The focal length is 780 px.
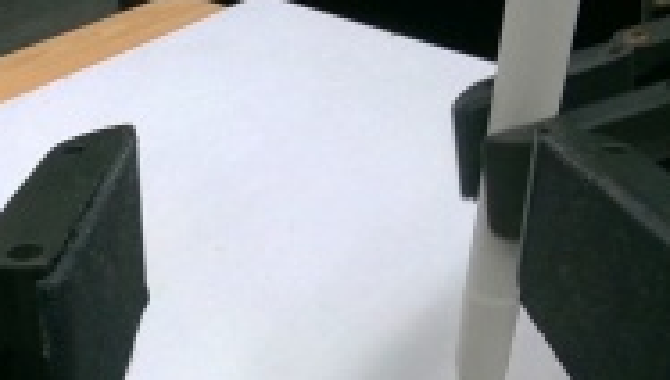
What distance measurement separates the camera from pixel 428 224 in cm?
38.0

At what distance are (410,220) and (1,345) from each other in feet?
1.03

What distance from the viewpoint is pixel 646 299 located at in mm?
83

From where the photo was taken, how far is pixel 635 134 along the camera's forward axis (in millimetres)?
149

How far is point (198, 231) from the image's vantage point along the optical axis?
36.8cm

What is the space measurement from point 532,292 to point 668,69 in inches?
3.65

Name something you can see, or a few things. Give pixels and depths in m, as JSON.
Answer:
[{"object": "stick", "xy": [535, 98], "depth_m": 0.145}]

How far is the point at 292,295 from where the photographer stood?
0.33 metres

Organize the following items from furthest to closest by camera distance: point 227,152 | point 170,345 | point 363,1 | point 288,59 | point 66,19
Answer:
point 66,19 > point 363,1 > point 288,59 > point 227,152 > point 170,345

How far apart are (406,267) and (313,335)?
62 millimetres

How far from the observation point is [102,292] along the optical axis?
88 mm

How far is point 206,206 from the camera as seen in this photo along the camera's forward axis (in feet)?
1.26

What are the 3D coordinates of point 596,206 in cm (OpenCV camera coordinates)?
(3.0, 0.2, 9.3)

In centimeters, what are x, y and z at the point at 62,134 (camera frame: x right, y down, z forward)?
(-15.6, -3.2, 43.7)

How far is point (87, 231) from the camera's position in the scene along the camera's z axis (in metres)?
0.08

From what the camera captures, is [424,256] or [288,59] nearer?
[424,256]

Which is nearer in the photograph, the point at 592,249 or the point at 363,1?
the point at 592,249
